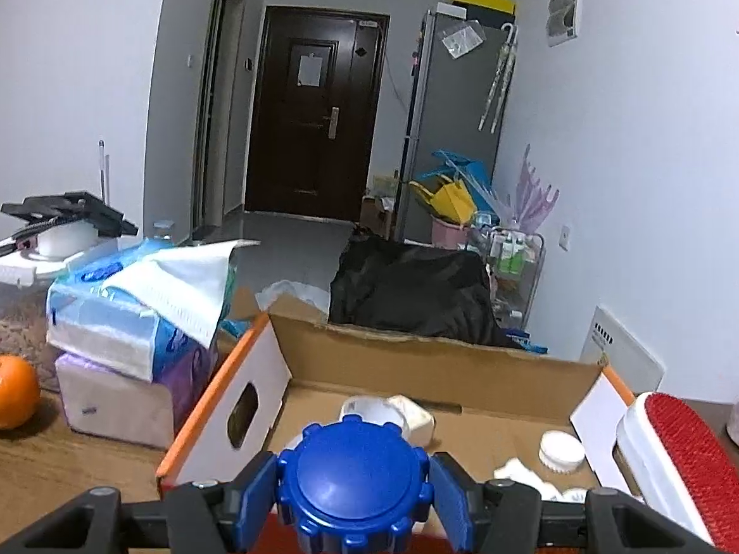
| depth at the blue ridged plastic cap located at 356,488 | 5.3 in |
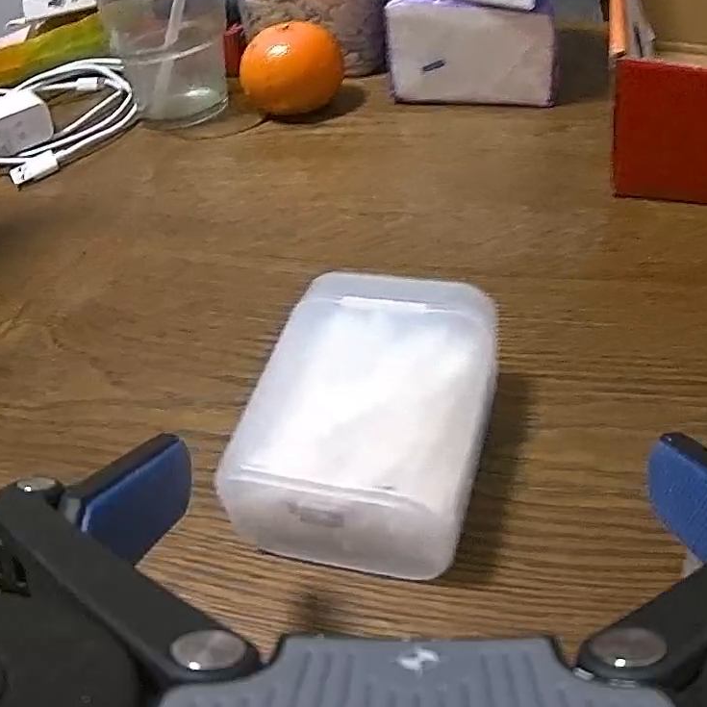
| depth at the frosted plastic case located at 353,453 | 6.8 in |
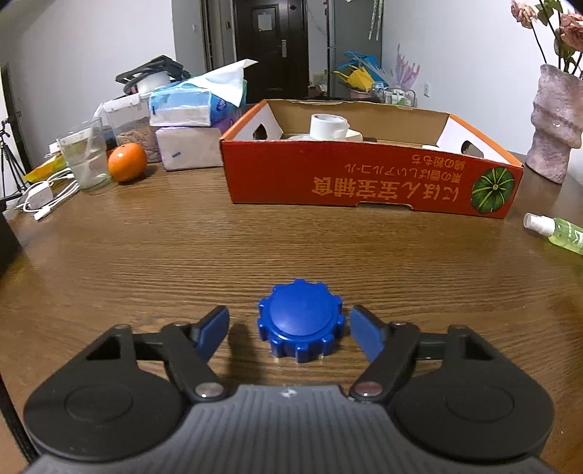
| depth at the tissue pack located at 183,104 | 12.0 in |
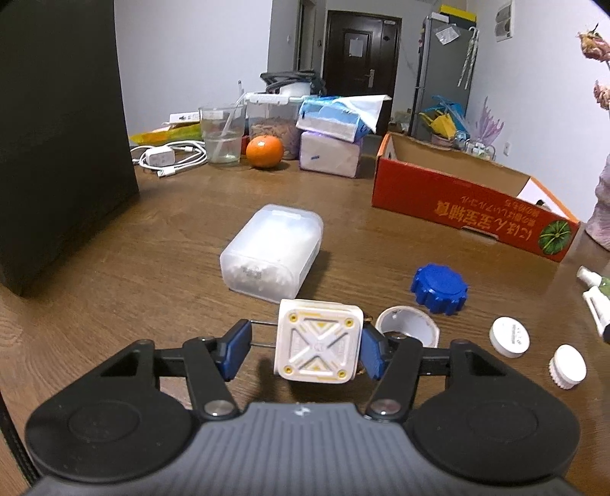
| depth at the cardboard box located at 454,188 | 12.3 in |
